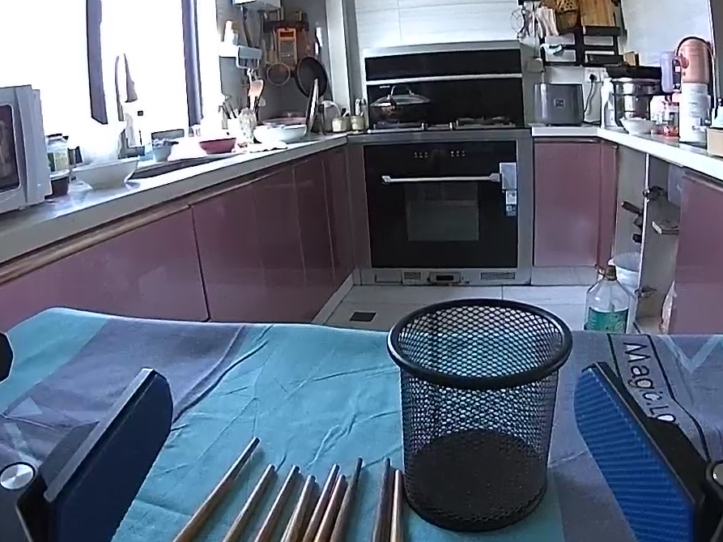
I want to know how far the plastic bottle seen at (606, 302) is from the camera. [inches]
roughly 65.1 in
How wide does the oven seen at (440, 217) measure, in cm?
roughly 82.8 cm
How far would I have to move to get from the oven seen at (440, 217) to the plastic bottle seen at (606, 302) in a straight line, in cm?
roughly 101.5 cm
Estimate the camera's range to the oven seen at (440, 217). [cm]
roughly 246.4 cm
